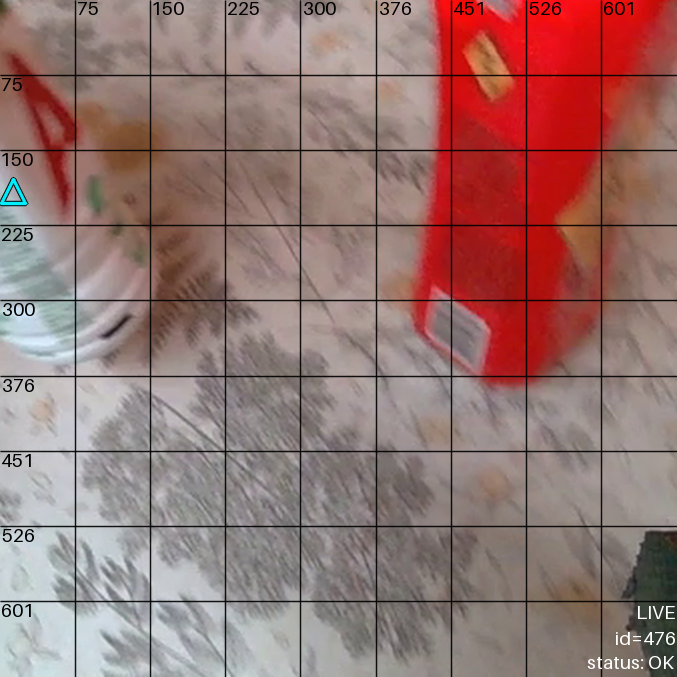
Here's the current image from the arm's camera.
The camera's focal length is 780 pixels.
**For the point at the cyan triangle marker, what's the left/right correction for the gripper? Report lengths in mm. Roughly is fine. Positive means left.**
68

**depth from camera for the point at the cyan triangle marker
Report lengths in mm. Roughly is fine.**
219

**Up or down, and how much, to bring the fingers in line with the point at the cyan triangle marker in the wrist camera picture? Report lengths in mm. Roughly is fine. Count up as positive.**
5

